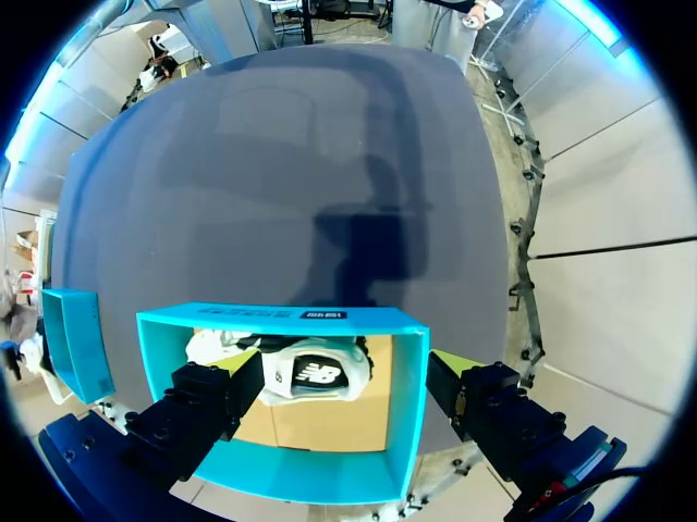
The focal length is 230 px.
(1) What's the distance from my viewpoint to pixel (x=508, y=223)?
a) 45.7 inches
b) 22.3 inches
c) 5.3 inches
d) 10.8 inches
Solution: a)
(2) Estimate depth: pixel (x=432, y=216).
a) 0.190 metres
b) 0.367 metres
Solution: b)
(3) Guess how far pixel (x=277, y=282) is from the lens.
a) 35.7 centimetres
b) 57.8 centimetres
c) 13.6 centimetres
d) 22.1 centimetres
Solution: a)
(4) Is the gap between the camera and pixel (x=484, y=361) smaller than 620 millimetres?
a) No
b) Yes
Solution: b)
